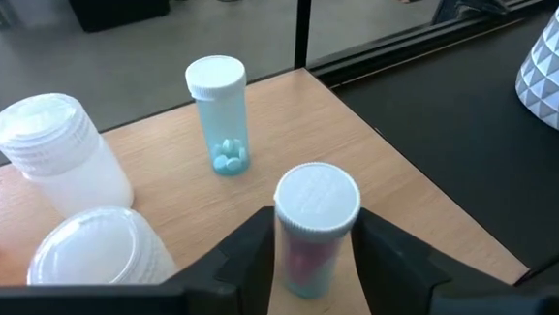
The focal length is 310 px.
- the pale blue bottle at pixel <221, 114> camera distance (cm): 14.9
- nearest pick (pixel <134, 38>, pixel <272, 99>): pixel <272, 99>
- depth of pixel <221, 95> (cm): 14.0
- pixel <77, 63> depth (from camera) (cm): 191.2
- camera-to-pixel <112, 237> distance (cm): 8.7
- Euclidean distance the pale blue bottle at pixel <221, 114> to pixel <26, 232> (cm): 11.4
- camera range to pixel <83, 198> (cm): 14.1
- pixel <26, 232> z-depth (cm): 15.6
